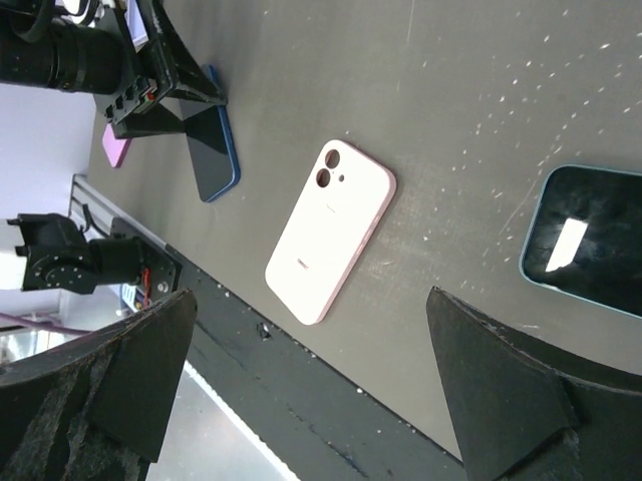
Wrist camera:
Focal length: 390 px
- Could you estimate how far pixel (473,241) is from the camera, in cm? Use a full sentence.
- The depth of pixel (473,241) is 25.9 centimeters.
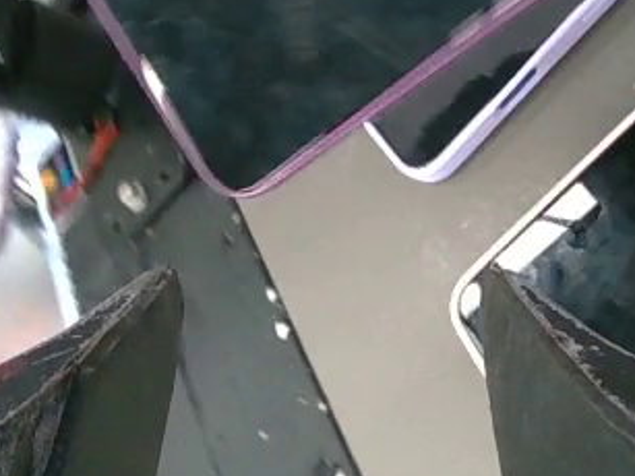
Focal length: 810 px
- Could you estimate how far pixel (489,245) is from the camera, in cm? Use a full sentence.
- The depth of pixel (489,245) is 29.4 centimeters.
